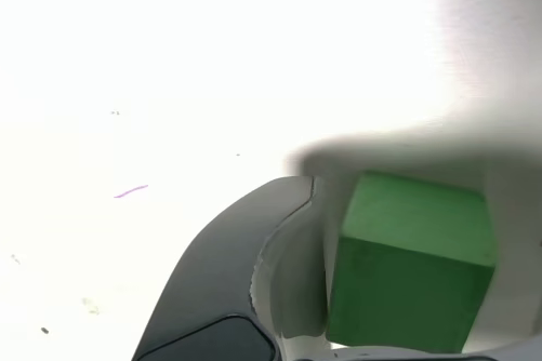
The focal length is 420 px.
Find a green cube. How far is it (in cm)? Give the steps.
Location: (415, 257)
Endpoints: (336, 255), (490, 278)
Size in pixels = √((490 − 336)² + (278 − 255)²) = 156 px
Physical size ≈ 3.9 cm
Distance from the camera = focal length × physical size / size in pixels = 420 × 3.9 / 156 = 10.5 cm
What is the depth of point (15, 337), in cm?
25.6
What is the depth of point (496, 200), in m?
0.135
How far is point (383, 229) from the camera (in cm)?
11.3
